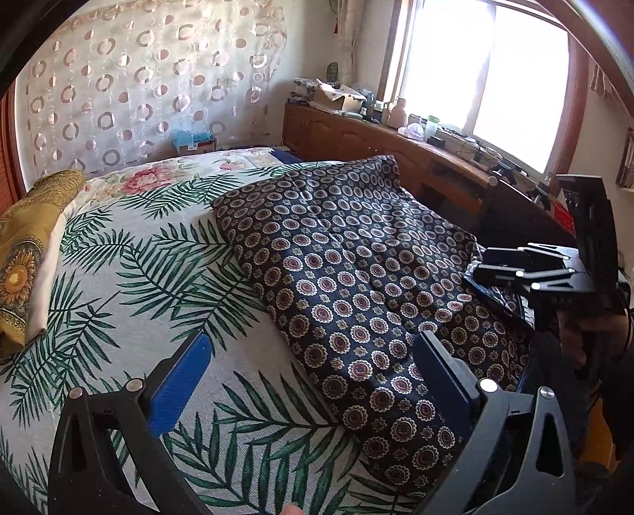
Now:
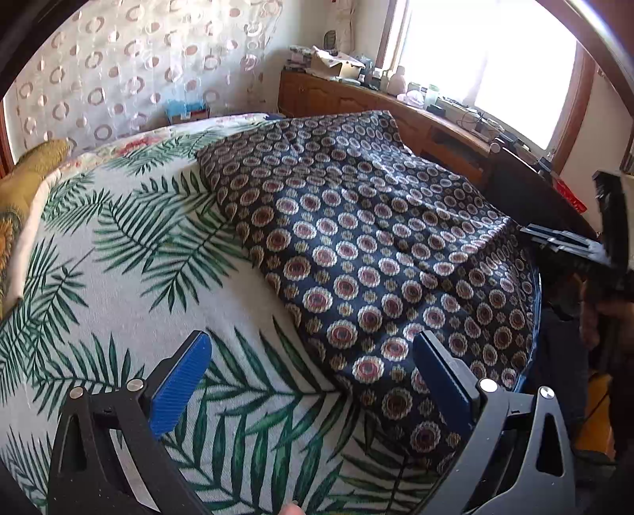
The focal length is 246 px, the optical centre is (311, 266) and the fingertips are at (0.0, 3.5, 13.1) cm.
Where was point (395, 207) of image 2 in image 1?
[388, 267]
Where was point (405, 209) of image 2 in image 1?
[397, 268]
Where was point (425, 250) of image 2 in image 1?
[413, 309]
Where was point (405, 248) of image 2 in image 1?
[395, 308]
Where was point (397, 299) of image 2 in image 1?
[384, 354]
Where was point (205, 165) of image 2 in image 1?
[222, 218]
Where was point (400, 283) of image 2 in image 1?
[387, 341]
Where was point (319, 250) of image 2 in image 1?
[318, 308]
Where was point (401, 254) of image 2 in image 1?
[391, 313]
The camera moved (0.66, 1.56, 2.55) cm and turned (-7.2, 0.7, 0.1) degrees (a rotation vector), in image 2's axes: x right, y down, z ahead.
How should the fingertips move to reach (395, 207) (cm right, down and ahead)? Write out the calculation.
Match in image 1: (388, 267)
Lens distortion: too large to triangulate
Estimated depth ≈ 19.1 cm
Right of the camera ≈ 6.9 cm
Down from the camera ≈ -4.9 cm
Offset = (right, down, depth) - fingertips = (6.9, -4.9, 19.1) - (0.0, 3.5, 13.1) = (6.9, -8.4, 6.0) cm
Between the fingers? no
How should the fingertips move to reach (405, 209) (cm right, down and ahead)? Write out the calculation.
Match in image 1: (397, 268)
Lens distortion: too large to triangulate
Estimated depth ≈ 19.1 cm
Right of the camera ≈ 7.8 cm
Down from the camera ≈ -4.8 cm
Offset = (right, down, depth) - fingertips = (7.8, -4.8, 19.1) - (0.0, 3.5, 13.1) = (7.8, -8.3, 6.0) cm
Between the fingers? no
